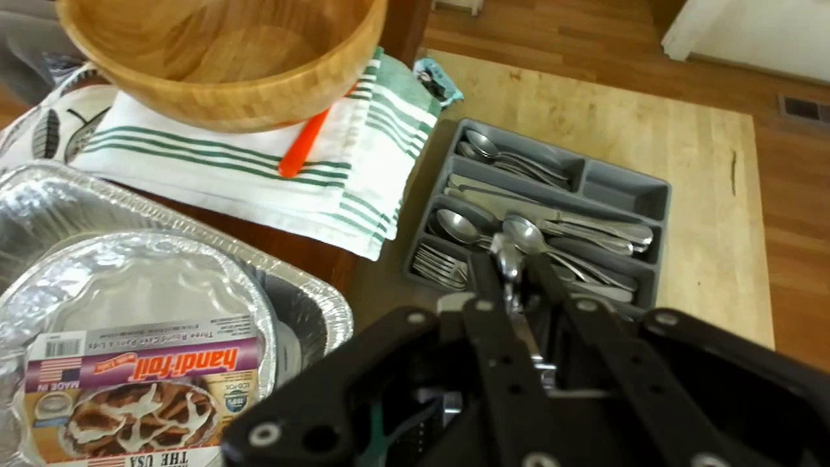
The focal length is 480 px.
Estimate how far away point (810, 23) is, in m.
1.84
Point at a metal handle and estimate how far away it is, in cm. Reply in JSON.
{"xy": [629, 231], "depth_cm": 61.9}
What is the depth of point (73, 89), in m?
0.78
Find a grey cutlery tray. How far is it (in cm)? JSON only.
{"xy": [615, 193], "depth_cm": 67.7}
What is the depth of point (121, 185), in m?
0.47
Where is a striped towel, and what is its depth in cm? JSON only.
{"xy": [203, 167], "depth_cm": 47.2}
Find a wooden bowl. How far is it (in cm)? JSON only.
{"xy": [237, 65], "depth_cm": 52.0}
